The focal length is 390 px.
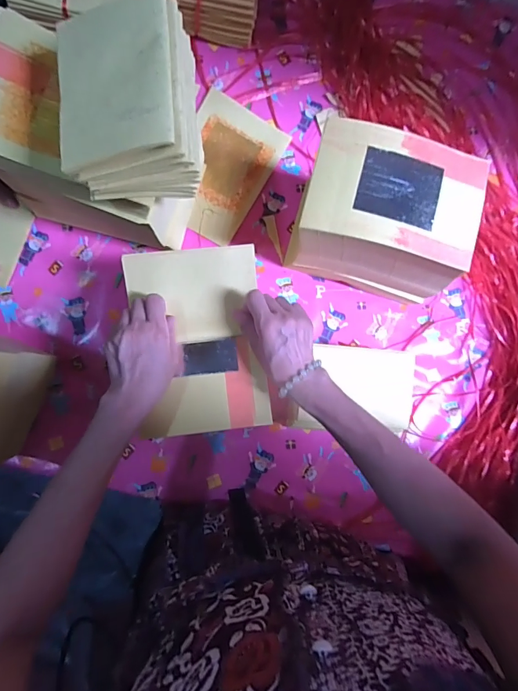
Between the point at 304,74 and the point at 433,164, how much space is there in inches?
12.99

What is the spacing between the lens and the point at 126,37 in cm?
36.1

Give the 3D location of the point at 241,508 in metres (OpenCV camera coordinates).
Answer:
(-0.023, 0.218, 0.525)

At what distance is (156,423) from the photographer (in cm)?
46.7

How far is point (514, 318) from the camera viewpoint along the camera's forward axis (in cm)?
64.1

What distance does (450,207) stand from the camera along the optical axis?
507mm

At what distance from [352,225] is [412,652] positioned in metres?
0.420

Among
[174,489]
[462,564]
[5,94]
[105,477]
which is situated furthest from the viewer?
[174,489]

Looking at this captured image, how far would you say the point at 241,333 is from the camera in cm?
49.3

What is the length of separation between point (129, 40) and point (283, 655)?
0.507 metres

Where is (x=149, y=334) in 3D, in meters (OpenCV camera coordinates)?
(-0.121, -0.013, 0.429)

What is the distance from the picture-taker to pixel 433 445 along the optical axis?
0.648 m

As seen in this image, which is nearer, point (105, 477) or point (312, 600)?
point (312, 600)

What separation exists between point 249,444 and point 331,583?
0.310 metres

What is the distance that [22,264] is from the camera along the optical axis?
2.001ft

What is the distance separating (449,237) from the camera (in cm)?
50.3

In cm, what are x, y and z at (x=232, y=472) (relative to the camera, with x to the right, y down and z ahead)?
(-4.1, 20.0, 61.8)

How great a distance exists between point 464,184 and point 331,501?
501 millimetres

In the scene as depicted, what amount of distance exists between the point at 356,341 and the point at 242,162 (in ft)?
1.176

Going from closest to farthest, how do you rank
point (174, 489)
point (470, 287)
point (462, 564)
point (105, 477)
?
point (462, 564) → point (105, 477) → point (174, 489) → point (470, 287)

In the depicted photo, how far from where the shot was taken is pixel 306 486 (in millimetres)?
624

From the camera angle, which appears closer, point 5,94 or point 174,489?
point 5,94

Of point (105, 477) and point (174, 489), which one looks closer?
point (105, 477)
